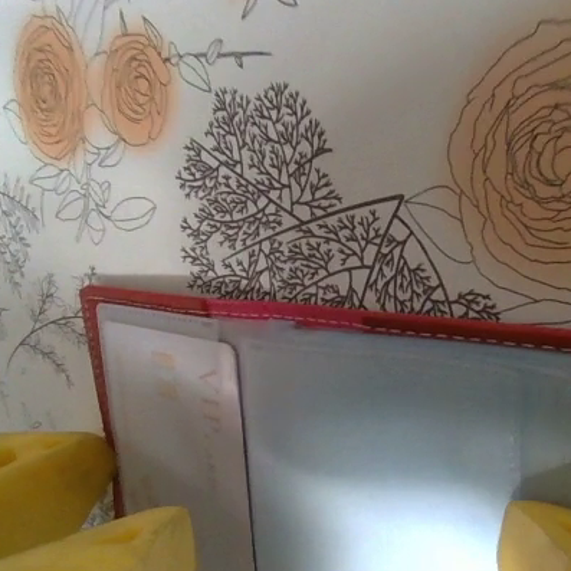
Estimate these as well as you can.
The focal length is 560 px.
**Depth of the pale VIP card @ (173, 384) from the viewer in millimeters? Digits only.**
143

**Is the pale VIP card @ (173, 384) left or right of the robot hand?**
left

